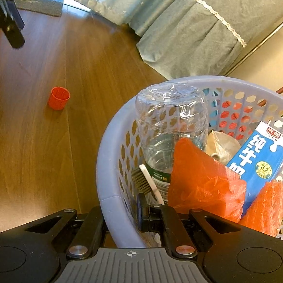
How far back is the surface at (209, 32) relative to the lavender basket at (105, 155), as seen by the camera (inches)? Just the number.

20.5

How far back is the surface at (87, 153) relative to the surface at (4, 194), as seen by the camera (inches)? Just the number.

4.4

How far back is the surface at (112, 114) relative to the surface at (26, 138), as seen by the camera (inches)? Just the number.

5.9

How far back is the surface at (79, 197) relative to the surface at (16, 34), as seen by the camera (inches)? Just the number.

3.0

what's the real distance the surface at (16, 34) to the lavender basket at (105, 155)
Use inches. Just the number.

7.3

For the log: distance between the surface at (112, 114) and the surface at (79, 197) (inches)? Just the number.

7.8

